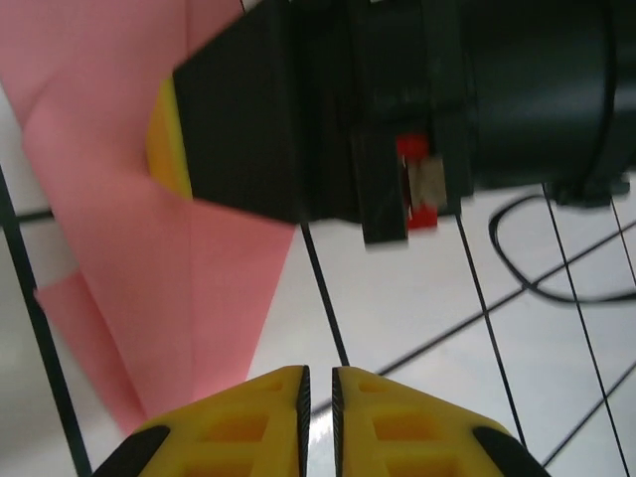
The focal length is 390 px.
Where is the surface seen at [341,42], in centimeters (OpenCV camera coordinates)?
(0.6, -4.5, 8.9)

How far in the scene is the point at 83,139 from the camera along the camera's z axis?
13.2cm

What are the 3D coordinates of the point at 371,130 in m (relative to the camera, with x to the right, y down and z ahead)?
(0.011, -0.021, 0.075)

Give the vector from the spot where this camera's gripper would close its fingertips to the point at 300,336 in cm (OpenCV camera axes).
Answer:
(-0.8, 0.5, 6.9)

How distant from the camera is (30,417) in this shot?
114 millimetres

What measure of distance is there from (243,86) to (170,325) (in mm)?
85

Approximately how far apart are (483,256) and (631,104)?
159 millimetres

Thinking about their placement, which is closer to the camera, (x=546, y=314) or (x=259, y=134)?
(x=259, y=134)

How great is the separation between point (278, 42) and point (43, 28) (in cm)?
9.3

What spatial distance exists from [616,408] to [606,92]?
0.302m

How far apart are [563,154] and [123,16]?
0.153 metres

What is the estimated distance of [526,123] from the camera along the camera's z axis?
8.6cm

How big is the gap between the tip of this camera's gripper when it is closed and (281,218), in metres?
0.042

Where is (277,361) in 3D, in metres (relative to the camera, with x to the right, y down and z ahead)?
(-0.015, 0.048, 0.156)

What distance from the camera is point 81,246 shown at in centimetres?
12.7

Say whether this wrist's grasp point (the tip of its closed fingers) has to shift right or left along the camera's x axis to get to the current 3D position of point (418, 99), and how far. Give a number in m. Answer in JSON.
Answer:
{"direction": "right", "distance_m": 0.017}

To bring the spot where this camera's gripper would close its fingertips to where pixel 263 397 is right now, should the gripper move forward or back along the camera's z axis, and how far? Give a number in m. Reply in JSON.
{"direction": "back", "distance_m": 0.020}

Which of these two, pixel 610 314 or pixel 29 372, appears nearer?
pixel 29 372

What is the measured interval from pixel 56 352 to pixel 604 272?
0.360 m

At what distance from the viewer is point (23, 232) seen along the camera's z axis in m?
0.119

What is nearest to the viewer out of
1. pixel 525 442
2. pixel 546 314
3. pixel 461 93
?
pixel 461 93

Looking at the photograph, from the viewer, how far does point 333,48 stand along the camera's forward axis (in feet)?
0.296

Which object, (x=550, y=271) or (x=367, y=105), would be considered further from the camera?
(x=550, y=271)

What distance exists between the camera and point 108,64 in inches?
5.48

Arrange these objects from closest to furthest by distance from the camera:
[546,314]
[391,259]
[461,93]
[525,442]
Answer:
1. [461,93]
2. [391,259]
3. [525,442]
4. [546,314]

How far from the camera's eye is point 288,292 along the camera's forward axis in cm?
16.3

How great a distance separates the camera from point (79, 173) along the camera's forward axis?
0.129 meters
